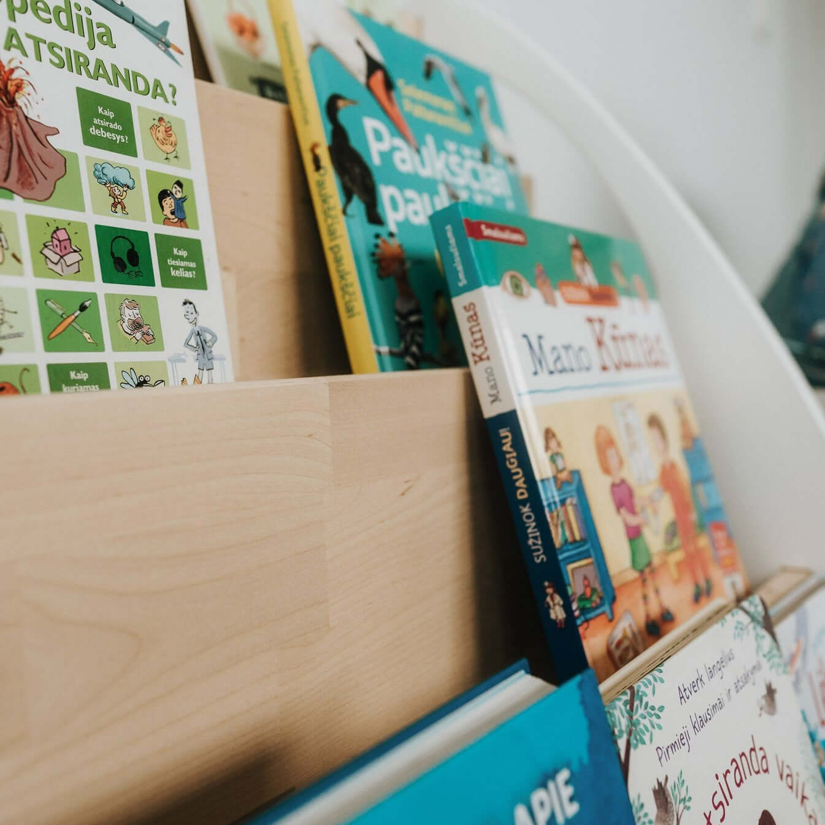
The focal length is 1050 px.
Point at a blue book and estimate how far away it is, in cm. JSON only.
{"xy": [590, 432], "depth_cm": 57.6}
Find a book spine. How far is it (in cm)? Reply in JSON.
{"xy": [510, 441], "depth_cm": 53.4}
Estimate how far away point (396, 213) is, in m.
0.587
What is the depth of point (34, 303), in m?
0.444
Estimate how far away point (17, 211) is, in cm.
44.4
